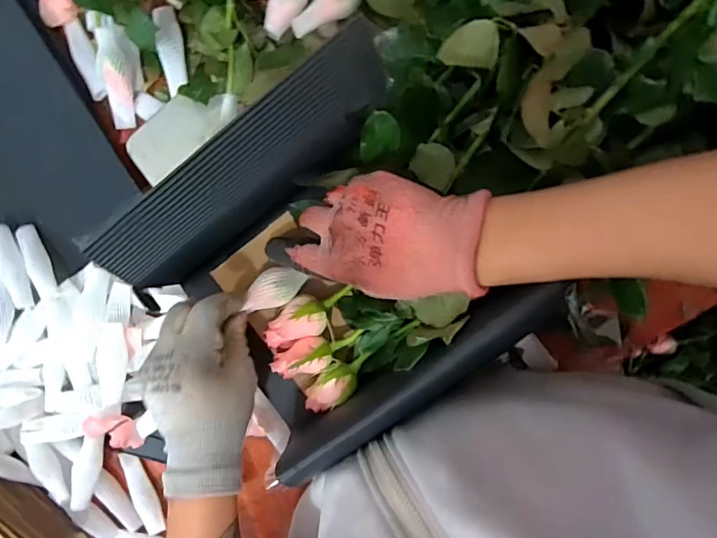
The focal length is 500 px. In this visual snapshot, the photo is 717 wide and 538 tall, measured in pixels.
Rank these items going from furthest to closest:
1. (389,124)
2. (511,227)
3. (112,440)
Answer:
(112,440) → (389,124) → (511,227)

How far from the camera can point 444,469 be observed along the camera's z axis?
0.269m

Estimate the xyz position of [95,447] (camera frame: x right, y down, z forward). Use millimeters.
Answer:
(-257, 175, 448)

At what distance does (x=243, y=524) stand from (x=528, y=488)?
0.343m

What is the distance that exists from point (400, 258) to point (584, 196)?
10.6 cm

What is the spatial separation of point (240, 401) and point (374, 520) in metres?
0.117

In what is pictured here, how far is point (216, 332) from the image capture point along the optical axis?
12.74 inches

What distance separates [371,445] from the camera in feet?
1.107

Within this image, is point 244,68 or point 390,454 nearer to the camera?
point 390,454

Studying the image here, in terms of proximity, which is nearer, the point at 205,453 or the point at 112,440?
the point at 205,453

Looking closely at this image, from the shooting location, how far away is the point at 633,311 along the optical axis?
338mm

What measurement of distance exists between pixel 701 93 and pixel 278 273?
301 mm

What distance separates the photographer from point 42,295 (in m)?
0.461

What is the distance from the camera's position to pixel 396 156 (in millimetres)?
399

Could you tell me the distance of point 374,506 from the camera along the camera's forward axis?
29.0cm

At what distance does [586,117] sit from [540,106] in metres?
0.048

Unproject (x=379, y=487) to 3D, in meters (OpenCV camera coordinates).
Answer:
(0.012, 0.134, 0.297)

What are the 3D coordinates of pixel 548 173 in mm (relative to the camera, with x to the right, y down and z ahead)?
(129, -64, 377)

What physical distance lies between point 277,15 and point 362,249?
276mm

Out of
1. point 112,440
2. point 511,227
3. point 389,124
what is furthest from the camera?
point 112,440

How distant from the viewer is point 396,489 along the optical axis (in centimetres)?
28.8

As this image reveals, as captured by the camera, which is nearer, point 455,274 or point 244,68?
point 455,274

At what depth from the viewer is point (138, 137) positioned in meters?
0.500
